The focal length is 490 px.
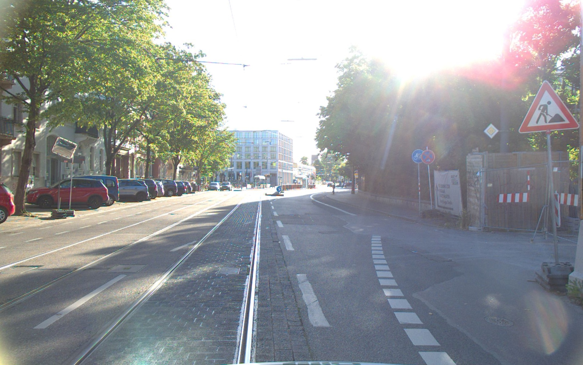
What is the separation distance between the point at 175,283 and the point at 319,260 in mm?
3218

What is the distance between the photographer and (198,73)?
34.3m

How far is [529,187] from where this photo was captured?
16485mm

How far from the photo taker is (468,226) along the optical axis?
17.4 m

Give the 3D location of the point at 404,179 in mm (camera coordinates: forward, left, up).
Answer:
(35624, -7823, -14)

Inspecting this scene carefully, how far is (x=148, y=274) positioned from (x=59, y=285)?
140 cm

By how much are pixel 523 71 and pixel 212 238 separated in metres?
12.7

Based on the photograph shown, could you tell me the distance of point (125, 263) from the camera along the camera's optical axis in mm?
9043

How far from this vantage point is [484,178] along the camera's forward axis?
16.5m

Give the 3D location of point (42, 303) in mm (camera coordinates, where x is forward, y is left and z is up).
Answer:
(6133, 3173, -1476)

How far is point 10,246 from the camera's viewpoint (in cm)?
1182

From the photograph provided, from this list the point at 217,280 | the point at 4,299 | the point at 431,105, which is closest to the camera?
the point at 4,299

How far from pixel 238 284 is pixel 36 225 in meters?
13.6

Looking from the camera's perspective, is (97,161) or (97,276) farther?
(97,161)

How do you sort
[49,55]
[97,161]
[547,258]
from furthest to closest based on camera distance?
[97,161] > [49,55] > [547,258]

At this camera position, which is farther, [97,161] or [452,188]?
[97,161]

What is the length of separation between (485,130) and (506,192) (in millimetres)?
3560

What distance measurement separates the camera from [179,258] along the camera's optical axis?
385 inches

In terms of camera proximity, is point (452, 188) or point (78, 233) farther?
point (452, 188)

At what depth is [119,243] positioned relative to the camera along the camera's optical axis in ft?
39.8

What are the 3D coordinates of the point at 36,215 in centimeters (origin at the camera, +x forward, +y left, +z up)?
(2121, 1125, -146)

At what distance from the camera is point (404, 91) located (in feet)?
92.5

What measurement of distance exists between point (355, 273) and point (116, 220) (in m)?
13.6
